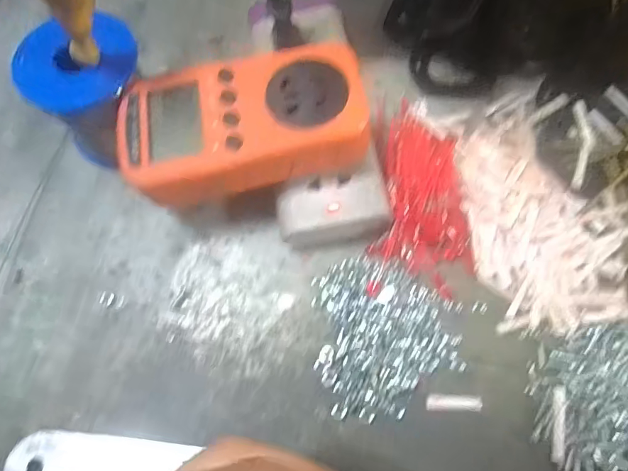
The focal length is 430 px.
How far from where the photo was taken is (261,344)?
9.36 inches

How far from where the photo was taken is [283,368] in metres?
0.233

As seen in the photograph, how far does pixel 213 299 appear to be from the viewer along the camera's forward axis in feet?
0.810

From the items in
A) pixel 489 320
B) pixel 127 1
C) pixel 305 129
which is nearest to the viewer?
pixel 305 129

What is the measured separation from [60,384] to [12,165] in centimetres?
14.8

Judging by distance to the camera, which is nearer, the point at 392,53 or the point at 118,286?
the point at 118,286

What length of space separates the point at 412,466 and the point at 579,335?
0.111 metres

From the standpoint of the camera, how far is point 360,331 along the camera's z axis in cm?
23.2

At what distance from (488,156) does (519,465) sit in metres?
0.169

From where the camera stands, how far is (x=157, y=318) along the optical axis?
0.244 meters

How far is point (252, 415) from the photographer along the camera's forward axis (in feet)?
0.737

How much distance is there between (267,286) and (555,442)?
0.548ft

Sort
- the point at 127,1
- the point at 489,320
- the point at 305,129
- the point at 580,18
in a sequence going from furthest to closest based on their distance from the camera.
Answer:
1. the point at 127,1
2. the point at 580,18
3. the point at 489,320
4. the point at 305,129

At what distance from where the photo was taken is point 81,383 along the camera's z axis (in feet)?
0.762

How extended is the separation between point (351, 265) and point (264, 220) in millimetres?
61

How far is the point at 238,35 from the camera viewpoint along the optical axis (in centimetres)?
31.7

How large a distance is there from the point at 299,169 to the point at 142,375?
0.140 meters

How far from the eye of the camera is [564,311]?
23.0 centimetres

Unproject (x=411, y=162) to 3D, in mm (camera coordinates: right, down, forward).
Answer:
(58, -44, 258)

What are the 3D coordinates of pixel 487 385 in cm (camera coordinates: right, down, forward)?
(9.1, 7.9, 22.6)

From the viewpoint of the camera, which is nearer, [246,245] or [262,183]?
[262,183]

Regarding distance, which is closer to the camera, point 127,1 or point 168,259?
point 168,259

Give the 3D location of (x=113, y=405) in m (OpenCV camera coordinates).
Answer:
(-0.107, 0.091, 0.229)
